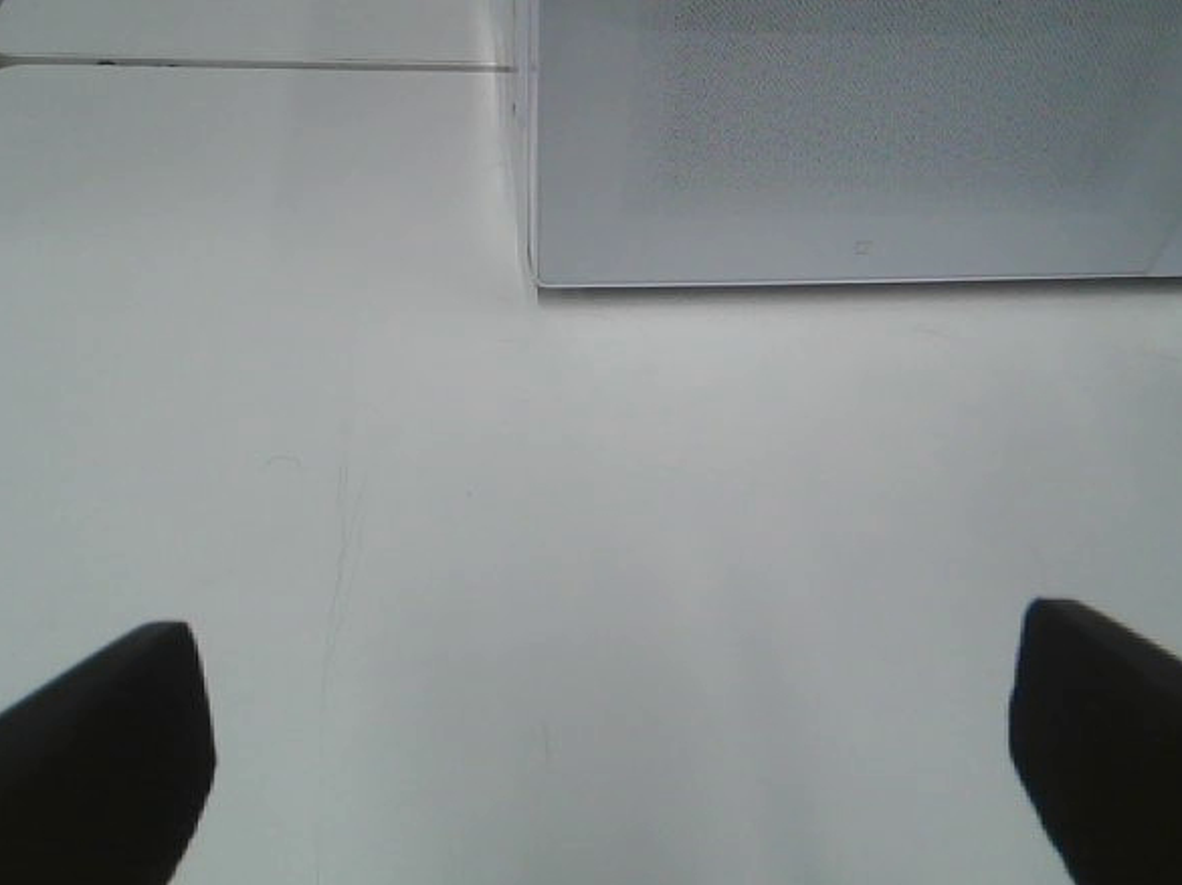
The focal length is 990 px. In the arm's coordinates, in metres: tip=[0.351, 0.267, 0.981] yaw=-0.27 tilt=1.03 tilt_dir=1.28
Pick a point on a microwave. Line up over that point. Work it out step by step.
Microwave: at (704, 140)
Going straight down, the gripper lands: below the image
Error right in the image ~ 0.049 m
Error up in the image ~ 0.359 m
Image right, in the arm's axes = (cos(yaw), sin(yaw)) = (cos(-0.27), sin(-0.27)) = (0.964, -0.267)
Image up, in the arm's axes = (-sin(yaw), cos(yaw)) = (0.267, 0.964)
Move = error right * image right + error up * image up = 0.049 * (0.964, -0.267) + 0.359 * (0.267, 0.964) = (0.143, 0.333) m
New position = tip + move = (0.351, 0.267) + (0.143, 0.333) = (0.494, 0.600) m
Distance to move = sqrt(0.143**2 + 0.333**2) = 0.362 m
Lined up before moving (within 0.02 m)? 0.362 >= 0.02, so no
